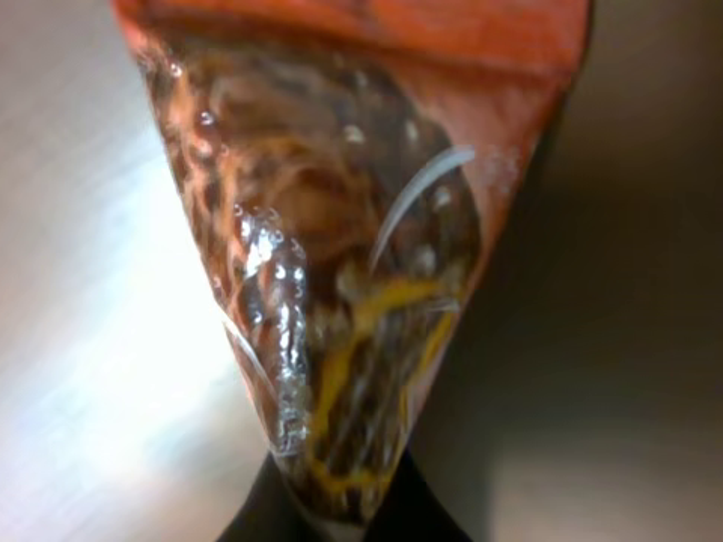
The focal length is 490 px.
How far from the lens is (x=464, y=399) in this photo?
0.296ft

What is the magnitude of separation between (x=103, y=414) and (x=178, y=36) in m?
0.09

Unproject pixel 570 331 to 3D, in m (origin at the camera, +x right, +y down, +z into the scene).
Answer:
(0.033, 0.010, 0.080)

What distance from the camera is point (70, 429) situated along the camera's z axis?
4.59 inches

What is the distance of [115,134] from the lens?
76mm

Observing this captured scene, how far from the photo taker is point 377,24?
63 mm

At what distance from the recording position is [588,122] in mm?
65

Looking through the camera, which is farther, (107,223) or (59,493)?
(59,493)

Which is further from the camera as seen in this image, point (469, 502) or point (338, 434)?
point (469, 502)

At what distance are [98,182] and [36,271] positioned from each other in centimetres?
2.8

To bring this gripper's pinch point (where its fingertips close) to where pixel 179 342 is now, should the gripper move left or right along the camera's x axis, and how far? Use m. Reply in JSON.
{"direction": "left", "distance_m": 0.029}

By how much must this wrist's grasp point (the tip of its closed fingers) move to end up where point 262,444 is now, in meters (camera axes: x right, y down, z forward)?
(-0.015, 0.004, 0.012)

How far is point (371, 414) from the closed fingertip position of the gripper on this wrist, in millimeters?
31

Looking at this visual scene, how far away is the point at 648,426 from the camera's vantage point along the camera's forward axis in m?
0.09

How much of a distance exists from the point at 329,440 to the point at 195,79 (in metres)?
0.05

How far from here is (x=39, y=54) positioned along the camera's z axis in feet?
0.24

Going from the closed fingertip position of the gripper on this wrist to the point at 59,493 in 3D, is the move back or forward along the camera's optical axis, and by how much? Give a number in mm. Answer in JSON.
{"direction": "forward", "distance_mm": 37}

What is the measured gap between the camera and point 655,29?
59 mm

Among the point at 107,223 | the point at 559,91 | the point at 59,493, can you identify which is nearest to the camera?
the point at 559,91

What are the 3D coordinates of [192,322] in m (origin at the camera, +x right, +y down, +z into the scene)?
(-0.033, 0.010, 0.093)

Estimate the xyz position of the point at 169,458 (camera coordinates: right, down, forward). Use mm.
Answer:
(-47, 46, 115)

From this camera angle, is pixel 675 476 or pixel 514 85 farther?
pixel 675 476

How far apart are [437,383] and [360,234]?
0.122ft

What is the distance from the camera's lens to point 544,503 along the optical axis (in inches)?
3.92

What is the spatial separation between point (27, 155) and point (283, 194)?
5.2 cm

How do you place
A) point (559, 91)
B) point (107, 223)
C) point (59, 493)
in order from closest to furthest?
point (559, 91) → point (107, 223) → point (59, 493)
